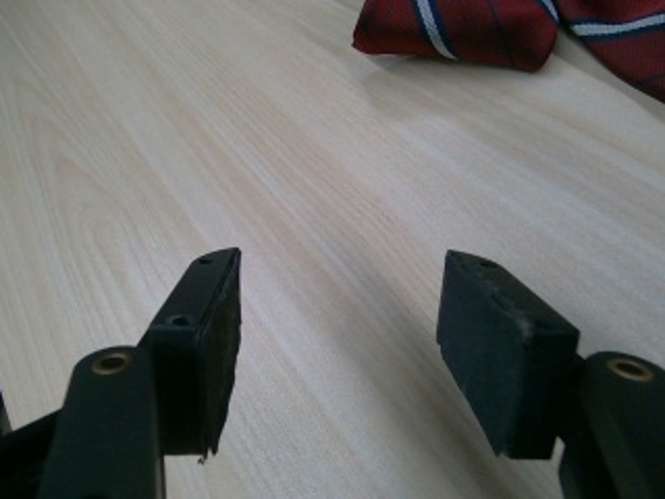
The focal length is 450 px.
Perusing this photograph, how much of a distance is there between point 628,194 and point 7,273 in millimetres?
248

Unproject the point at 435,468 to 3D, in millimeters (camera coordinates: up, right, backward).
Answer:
(-60, 28, -126)

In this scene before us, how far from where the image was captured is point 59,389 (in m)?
0.168

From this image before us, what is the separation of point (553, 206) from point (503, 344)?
8.2 centimetres

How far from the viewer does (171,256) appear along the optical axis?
176mm

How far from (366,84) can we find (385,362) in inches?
4.20

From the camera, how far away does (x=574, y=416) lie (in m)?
0.069

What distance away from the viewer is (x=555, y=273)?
5.33 inches

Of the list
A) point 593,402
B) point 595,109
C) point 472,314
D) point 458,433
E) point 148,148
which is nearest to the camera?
point 593,402

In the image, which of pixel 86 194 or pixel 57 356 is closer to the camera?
pixel 57 356

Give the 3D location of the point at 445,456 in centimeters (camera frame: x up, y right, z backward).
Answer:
(-5.7, 3.1, -12.6)

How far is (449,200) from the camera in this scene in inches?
5.98

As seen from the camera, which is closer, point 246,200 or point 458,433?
point 458,433

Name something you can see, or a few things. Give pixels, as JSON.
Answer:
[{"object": "striped red tie", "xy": [522, 25]}]

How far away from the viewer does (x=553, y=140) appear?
149mm

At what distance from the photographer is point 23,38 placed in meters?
0.268

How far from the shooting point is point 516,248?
0.462ft

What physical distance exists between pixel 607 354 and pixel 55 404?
0.182 meters
